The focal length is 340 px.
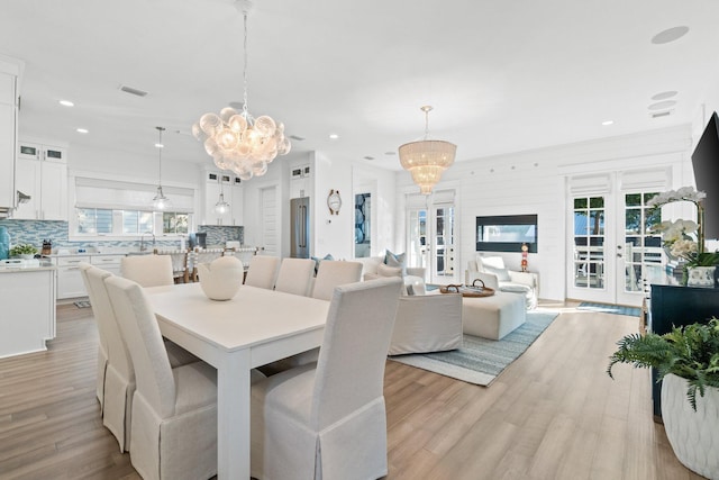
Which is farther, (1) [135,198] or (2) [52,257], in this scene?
(1) [135,198]

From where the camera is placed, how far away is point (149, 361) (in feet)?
4.98

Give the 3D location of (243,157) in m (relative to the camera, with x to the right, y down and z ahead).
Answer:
(-1.01, -0.72, 2.94)

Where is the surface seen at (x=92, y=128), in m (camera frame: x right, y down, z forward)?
(-4.11, -1.71, 5.19)

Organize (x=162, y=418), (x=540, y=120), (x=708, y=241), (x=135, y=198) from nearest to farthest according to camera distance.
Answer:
1. (x=162, y=418)
2. (x=708, y=241)
3. (x=540, y=120)
4. (x=135, y=198)

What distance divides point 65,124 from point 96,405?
460 centimetres

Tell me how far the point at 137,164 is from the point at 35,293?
419 cm

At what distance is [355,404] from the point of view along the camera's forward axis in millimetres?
1563

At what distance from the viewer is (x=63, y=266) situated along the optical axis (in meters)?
5.73

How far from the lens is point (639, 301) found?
560 cm

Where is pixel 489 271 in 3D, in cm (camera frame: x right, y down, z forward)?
(236, 57, 612)

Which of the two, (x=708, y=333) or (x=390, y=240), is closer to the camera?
(x=708, y=333)

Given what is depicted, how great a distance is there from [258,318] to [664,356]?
2.17m

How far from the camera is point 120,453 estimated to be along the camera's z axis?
1.88 m

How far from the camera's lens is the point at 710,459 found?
5.46ft

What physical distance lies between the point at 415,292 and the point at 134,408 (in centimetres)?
294

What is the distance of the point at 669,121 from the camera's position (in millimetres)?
4945

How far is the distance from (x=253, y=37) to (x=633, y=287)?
21.8ft

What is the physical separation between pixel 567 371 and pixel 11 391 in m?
4.55

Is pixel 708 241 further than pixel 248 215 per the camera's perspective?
No

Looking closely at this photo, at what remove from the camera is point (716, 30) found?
2754 mm

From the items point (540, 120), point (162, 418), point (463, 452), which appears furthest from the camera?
point (540, 120)

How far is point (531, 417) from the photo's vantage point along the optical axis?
226 centimetres
